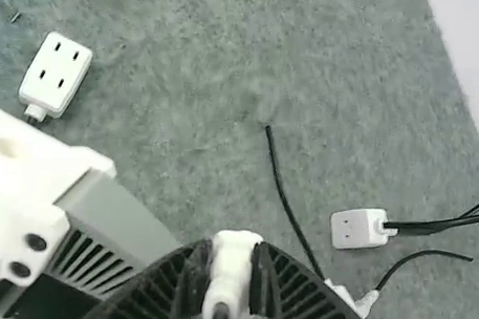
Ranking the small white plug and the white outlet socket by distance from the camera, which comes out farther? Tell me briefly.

The white outlet socket, I'd say.

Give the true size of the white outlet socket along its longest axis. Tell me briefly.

Around 5.6 cm, longest side.

